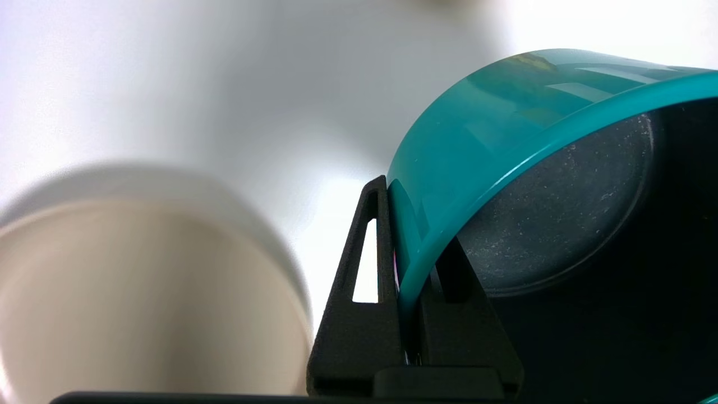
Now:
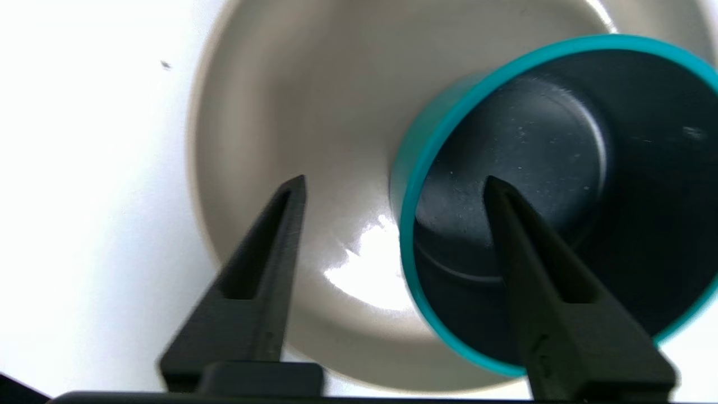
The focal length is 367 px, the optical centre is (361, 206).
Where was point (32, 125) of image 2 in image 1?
out of view
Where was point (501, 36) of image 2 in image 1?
[157, 242]
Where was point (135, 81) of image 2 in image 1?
out of view
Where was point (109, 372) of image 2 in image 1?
out of view
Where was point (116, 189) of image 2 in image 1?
out of view
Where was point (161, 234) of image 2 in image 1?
out of view
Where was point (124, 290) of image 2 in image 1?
out of view
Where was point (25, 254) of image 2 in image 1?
out of view
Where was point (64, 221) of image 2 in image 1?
out of view
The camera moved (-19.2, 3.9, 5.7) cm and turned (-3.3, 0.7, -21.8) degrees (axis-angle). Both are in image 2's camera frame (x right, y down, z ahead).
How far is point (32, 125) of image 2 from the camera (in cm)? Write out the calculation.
Same point in image 1: out of view, so can't triangulate
Estimated depth: about 17.0 cm
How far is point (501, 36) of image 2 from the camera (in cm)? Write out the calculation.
Same point in image 1: (157, 242)
Lens distortion: small
Without the rotation = (157, 242) rotated by (3.3, -0.7, 21.8) degrees = (156, 142)
Disparity in x = 156 - 501 = -345 px
Pixels from centre = 156 - 361 = -205 px
Depth = (focal length * move right - pixels from centre * move ahead) / disparity = (367 * (-19.2) - (-205) * 5.7) / (-345) = (-7046.4 - (-1168.5)) / (-345) = -5877.9 / (-345) = 17.0 cm
